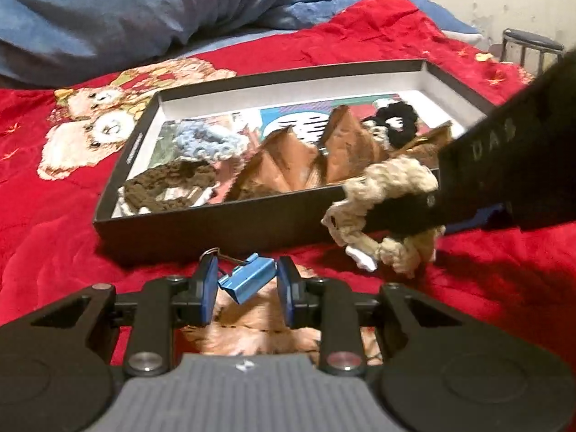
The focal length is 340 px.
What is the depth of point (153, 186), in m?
0.237
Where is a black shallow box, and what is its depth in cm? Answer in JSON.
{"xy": [244, 227], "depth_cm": 19.2}
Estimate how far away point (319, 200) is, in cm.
18.4
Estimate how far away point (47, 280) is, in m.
0.189
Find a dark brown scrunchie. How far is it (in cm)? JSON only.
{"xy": [142, 190], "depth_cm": 22.2}
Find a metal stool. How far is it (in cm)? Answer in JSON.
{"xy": [520, 36], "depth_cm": 93.9}
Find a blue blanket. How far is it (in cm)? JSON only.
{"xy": [71, 17], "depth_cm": 51.5}
